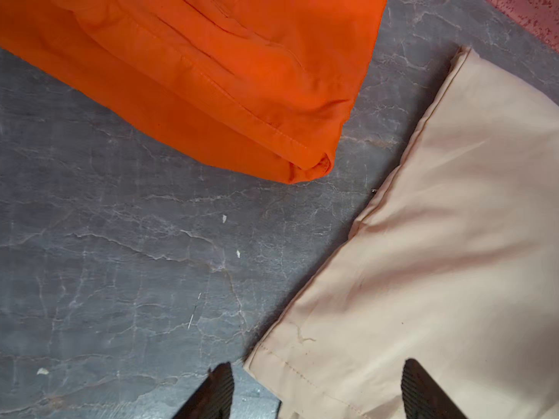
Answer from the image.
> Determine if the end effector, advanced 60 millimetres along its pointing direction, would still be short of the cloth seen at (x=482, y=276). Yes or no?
Yes.
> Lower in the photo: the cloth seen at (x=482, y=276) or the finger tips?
The finger tips.
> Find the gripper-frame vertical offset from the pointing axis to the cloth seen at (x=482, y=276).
Down by 70 millimetres.
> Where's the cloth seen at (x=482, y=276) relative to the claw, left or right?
Right.
